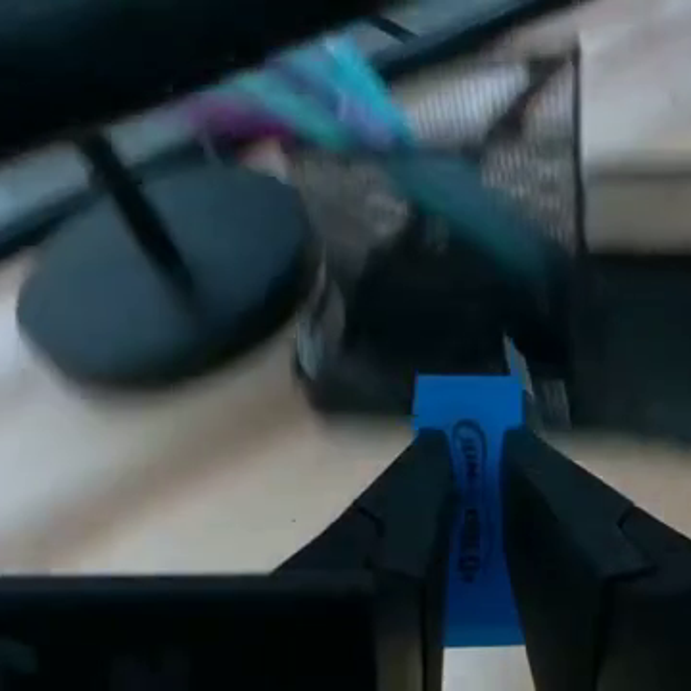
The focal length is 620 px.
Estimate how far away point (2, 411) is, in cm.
29.5
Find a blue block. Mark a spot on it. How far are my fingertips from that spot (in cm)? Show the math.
Where the fingertips would meet: at (480, 460), depth ≈ 11.0 cm
Blue block: at (471, 405), depth ≈ 10.6 cm
Forward = object depth − fingertip depth = 10.6 − 11.0 = -0.4 cm
Right of the fingertips ≈ -0.2 cm
Down from the fingertips ≈ -1.0 cm
Total distance = √(forward² + right² + down²) = √((-0.4)² + (-0.2)² + (-1.0)²) = 1.1 cm
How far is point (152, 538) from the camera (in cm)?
23.6
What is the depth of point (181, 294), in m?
0.28
